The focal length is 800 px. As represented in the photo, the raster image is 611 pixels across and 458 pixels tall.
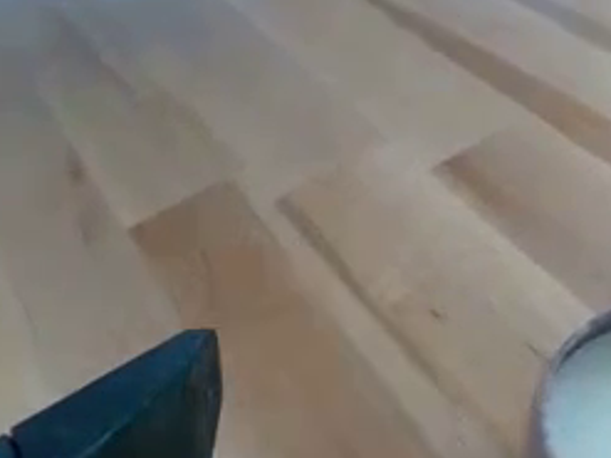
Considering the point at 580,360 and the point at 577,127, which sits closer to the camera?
the point at 580,360

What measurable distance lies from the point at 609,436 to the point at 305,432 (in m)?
0.079

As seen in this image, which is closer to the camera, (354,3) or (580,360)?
(580,360)

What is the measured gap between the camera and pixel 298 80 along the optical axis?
1.028 ft

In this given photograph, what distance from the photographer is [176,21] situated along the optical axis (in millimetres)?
368

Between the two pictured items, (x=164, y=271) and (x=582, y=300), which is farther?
(x=164, y=271)

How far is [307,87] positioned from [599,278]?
0.460 feet

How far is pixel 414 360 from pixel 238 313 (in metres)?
0.055

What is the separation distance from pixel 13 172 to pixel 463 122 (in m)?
0.166

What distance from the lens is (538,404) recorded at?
15.2 centimetres

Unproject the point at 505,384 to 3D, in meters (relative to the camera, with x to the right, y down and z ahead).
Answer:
(0.051, 0.039, 0.198)

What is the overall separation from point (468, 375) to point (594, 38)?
0.516 feet

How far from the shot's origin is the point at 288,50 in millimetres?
330

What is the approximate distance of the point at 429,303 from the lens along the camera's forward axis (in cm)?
22.2

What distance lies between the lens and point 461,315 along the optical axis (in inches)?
8.52

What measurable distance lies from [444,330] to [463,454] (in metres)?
0.037

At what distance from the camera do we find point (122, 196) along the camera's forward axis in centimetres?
28.4

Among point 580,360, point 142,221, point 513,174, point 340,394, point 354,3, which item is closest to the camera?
point 580,360

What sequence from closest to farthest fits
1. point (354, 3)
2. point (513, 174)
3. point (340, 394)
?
1. point (340, 394)
2. point (513, 174)
3. point (354, 3)

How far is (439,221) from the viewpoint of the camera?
0.243 metres

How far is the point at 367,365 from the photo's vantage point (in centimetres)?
21.2

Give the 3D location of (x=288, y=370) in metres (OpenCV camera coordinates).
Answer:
(-0.004, 0.038, 0.217)

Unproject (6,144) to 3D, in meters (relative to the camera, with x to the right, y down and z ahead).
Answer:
(-0.114, -0.032, 0.322)
